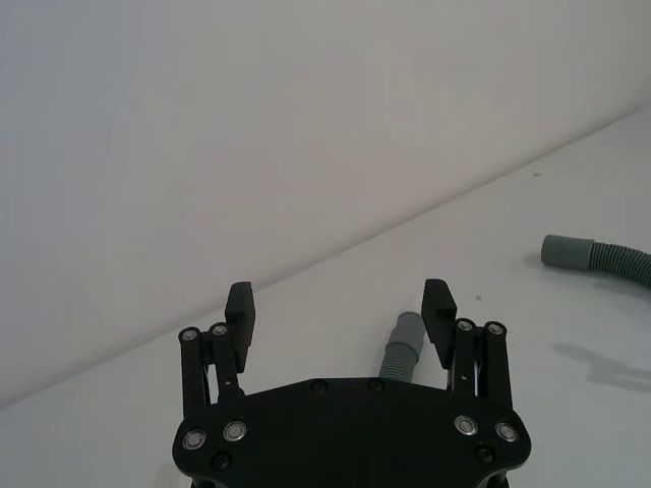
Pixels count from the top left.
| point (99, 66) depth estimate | 0.280 m. |
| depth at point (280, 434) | 0.096 m. |
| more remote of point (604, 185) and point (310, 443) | Point (604, 185). |
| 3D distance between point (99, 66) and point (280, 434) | 0.293 m. |
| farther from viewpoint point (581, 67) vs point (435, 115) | Point (581, 67). |
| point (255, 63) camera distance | 0.324 m. |
